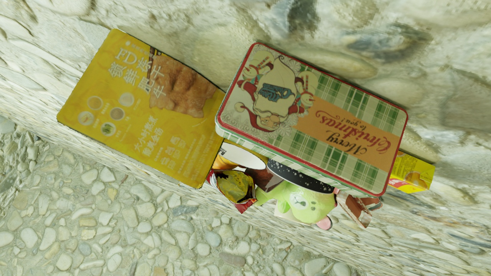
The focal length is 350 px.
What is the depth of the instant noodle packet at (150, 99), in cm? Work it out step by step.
Edge pixels: (82, 75), (221, 144)
Actual size ≈ 23.8 cm
Size in pixels = sqrt((221 - 82)^2 + (144 - 75)^2) = 155 px
Distance from the camera = focal length * actual size / size in pixels = 350 * 23.8 / 155 = 53.7 cm
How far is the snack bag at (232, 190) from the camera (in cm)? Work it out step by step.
Edge pixels: (211, 168), (251, 205)
Actual size ≈ 12.4 cm
Size in pixels = sqrt((251 - 211)^2 + (205 - 168)^2) = 54 px
Distance from the camera = focal length * actual size / size in pixels = 350 * 12.4 / 54 = 80.4 cm
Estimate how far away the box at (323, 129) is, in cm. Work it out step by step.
Edge pixels: (231, 85), (395, 158)
Actual size ≈ 20.9 cm
Size in pixels = sqrt((395 - 231)^2 + (158 - 85)^2) = 180 px
Distance from the camera = focal length * actual size / size in pixels = 350 * 20.9 / 180 = 40.6 cm
